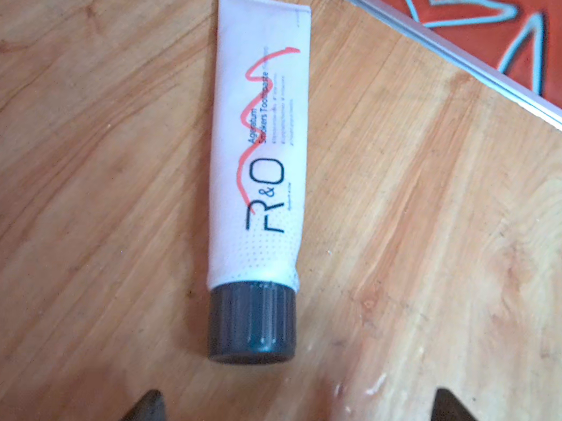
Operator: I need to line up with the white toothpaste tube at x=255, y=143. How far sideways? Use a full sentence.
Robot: Taken left-right from the claw, the white toothpaste tube at x=255, y=143 is located 1.5 centimeters to the left.
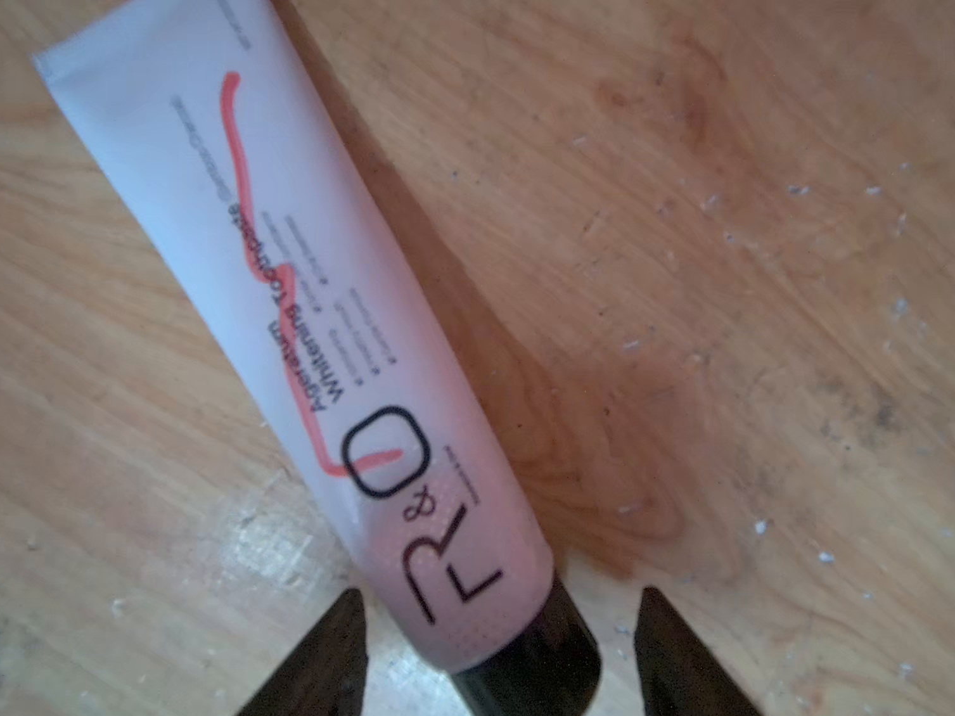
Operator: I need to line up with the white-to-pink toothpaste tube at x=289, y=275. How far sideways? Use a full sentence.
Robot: Taken left-right from the claw, the white-to-pink toothpaste tube at x=289, y=275 is located 3.8 centimeters to the left.
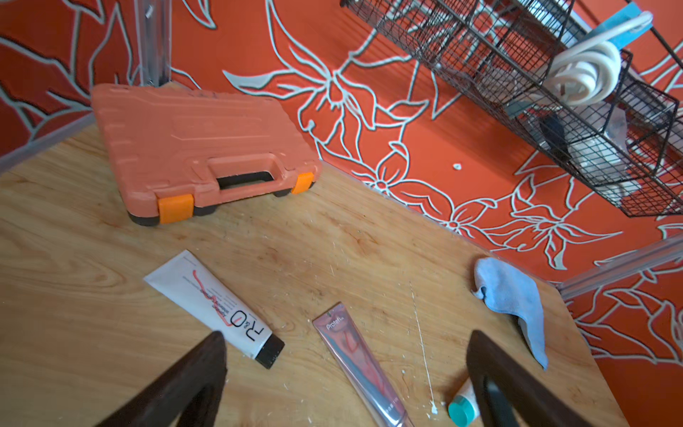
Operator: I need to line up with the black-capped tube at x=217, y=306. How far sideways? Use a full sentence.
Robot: Taken left-right from the claw, the black-capped tube at x=217, y=306 is located 13.5 centimeters to the left.
